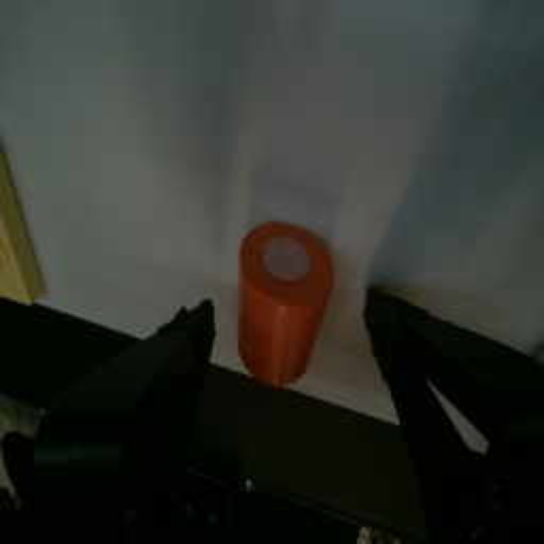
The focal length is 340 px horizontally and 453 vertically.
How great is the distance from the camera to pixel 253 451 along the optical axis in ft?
0.753

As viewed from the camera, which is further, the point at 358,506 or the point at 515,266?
the point at 358,506

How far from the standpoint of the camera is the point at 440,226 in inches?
5.17

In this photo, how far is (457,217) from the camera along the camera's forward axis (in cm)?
12.8

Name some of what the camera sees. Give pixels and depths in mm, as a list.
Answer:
- white mat (341,107): 121 mm

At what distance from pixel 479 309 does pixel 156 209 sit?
0.493ft

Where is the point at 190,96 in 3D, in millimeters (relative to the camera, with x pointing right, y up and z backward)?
(-33, 52, -133)

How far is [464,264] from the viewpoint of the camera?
0.136 metres

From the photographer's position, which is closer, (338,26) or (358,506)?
(338,26)

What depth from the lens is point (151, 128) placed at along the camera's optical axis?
14.3 centimetres

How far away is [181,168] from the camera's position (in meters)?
0.148

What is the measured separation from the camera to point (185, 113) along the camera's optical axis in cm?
13.6

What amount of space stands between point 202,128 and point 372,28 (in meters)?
0.070

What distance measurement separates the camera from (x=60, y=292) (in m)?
0.205

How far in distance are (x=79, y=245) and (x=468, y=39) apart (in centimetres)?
19.2

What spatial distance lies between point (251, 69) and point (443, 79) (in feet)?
0.217

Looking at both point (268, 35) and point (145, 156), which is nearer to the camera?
point (268, 35)

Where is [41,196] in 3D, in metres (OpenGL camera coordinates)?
(-0.123, 0.029, -0.175)
